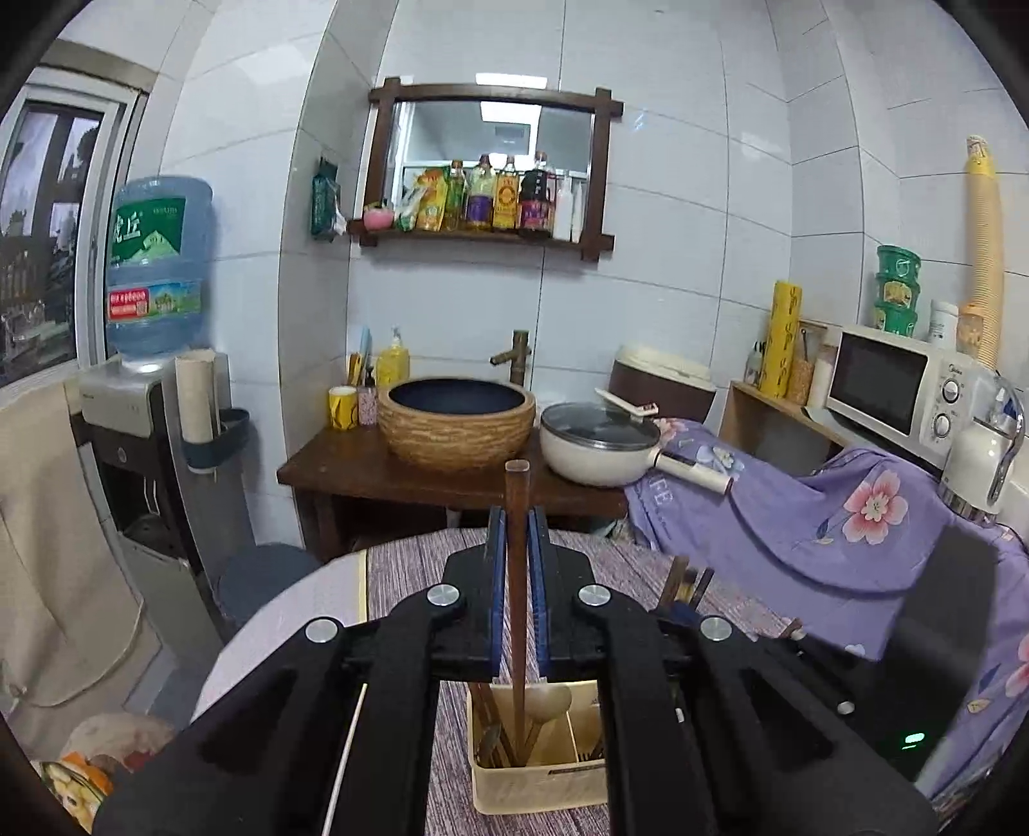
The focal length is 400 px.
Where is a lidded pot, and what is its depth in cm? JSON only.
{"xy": [597, 443], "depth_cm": 80.0}
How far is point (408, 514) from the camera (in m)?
0.987
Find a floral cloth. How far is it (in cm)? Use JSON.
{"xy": [836, 514], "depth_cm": 62.0}
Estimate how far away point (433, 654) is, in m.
0.064
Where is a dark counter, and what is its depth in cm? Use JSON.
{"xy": [335, 472], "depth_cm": 81.5}
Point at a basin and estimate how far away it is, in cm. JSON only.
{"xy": [456, 422], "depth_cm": 78.6}
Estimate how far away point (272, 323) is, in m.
0.739
